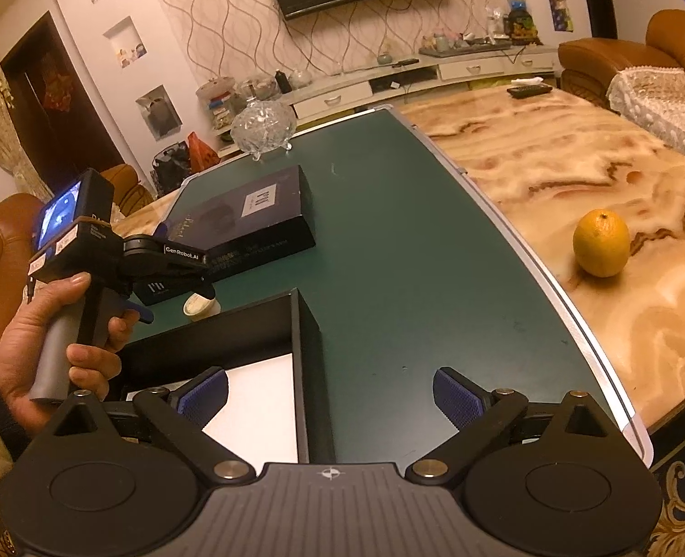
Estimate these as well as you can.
the green mat @ column 425, row 258 depth estimate: 0.34 m
pixel column 347, row 269 depth estimate: 0.37 m
pixel column 233, row 218 depth estimate: 0.44 m
the open black box @ column 304, row 339 depth estimate: 0.25 m
the orange @ column 602, row 244 depth estimate: 0.24 m
pixel column 209, row 224 depth estimate: 0.45 m
pixel column 232, row 85 vs pixel column 97, row 520 nearer: Pixel column 97, row 520
less depth (pixel column 580, row 252 vs pixel column 326, row 110): Pixel column 580, row 252
